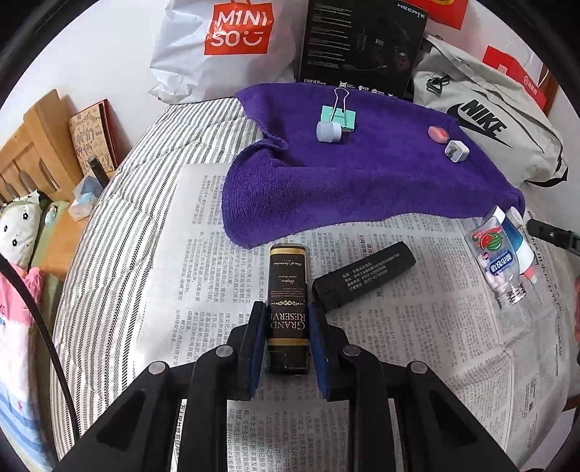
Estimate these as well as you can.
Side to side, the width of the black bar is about 0.8 in.
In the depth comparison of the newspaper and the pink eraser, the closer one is the newspaper.
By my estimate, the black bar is 5.1 in from the camera.
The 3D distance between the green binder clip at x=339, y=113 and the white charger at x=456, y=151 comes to 7.0 in.
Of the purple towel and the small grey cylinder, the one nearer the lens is the purple towel.
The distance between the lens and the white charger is 8.7 in.
